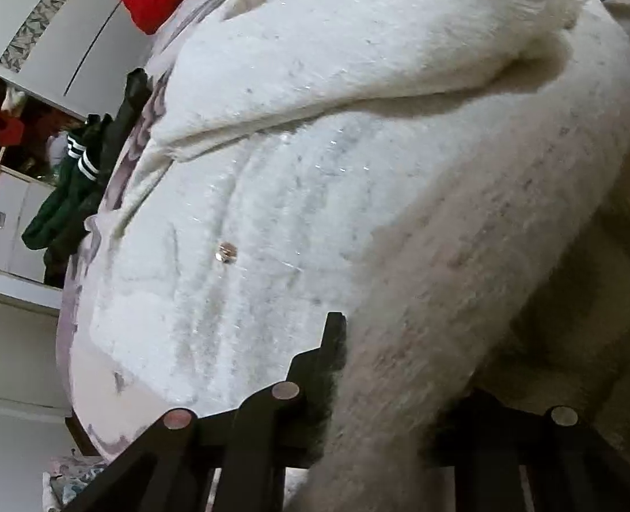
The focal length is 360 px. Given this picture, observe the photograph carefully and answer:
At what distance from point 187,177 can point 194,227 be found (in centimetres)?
6.6

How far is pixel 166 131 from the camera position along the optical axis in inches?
12.44

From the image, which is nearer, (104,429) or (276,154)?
(276,154)

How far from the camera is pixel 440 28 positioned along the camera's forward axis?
13.8 cm

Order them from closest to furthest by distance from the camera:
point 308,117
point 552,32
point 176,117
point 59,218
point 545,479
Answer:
point 545,479
point 552,32
point 308,117
point 176,117
point 59,218

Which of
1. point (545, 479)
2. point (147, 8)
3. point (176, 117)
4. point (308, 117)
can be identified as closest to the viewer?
point (545, 479)

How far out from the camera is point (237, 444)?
6.8cm

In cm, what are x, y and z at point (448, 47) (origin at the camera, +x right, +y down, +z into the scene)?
(6.2, -10.0, 13.9)

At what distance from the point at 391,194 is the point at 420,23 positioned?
9.1cm

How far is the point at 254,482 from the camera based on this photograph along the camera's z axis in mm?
56

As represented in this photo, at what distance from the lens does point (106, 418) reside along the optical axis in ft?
1.28

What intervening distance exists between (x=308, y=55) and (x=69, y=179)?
2.202ft

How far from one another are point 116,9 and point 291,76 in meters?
2.01

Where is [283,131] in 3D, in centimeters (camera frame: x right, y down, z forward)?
(-2.3, -8.4, 22.9)

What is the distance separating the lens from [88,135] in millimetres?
613

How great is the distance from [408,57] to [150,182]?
316mm

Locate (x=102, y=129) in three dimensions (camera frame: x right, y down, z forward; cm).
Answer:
(-47.8, -26.2, 64.1)

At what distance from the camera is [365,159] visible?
18.6 centimetres

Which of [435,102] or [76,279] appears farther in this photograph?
[76,279]

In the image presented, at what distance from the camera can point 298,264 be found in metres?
0.20

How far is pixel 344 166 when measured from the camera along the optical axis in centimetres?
19.3

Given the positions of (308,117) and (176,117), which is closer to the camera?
(308,117)
